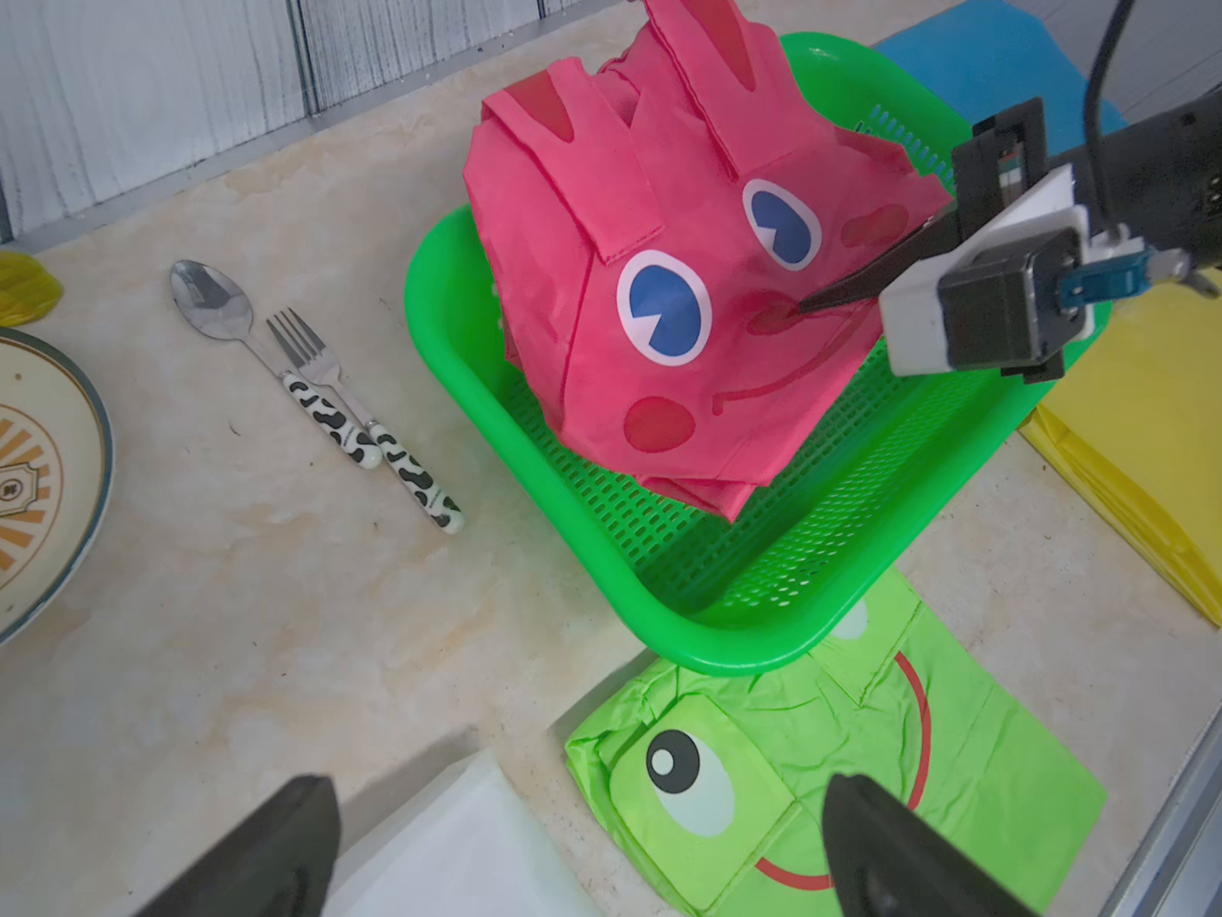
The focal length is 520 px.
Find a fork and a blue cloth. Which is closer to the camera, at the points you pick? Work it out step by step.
Fork: at (305, 348), depth: about 33.7 cm
Blue cloth: at (979, 53), depth: about 49.5 cm
Compare the depths: 33.7 < 49.5
Closer: fork
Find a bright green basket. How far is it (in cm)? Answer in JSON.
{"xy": [679, 591], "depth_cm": 30.9}
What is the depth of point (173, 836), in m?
0.253
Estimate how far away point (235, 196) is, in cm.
37.8
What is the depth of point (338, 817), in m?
0.094
